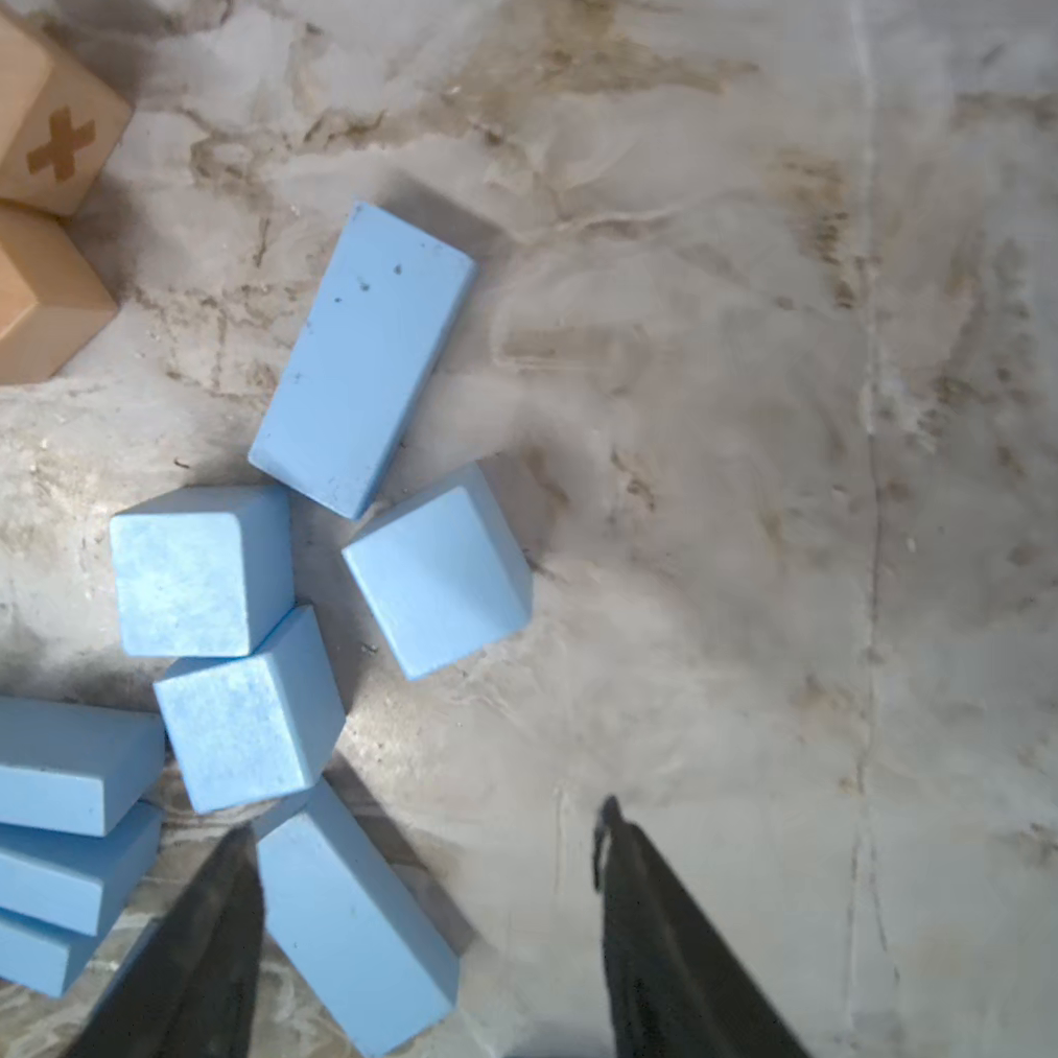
The block at x=397, y=278 measures 1.1 in across.
The maximum extent of the block at x=397, y=278 is roughly 2.3 in.
From the lens, the block at x=397, y=278 is about 6.0 in away.
